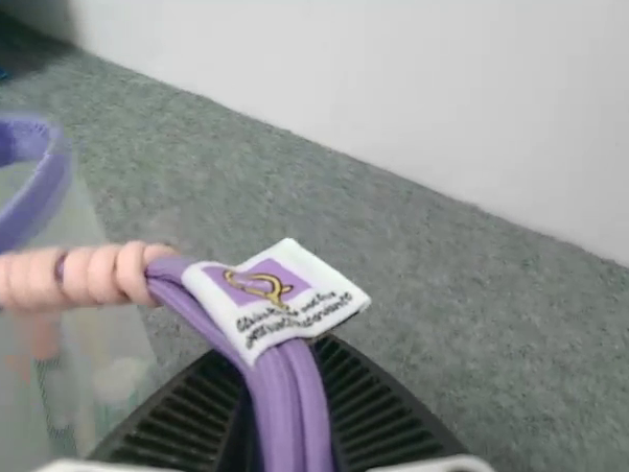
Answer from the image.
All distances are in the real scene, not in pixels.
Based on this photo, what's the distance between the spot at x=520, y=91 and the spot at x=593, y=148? The Euclidean distance from the spot at x=520, y=91 to the spot at x=593, y=148 measures 0.077m.
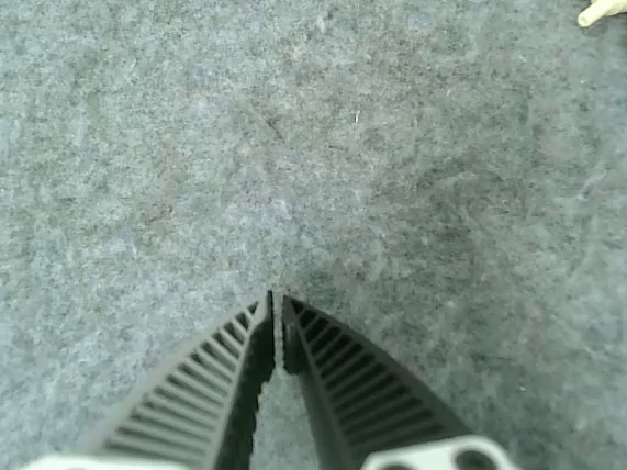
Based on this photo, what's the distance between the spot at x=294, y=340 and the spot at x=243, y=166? The Euclidean distance from the spot at x=294, y=340 to the spot at x=243, y=166 measures 0.071m.
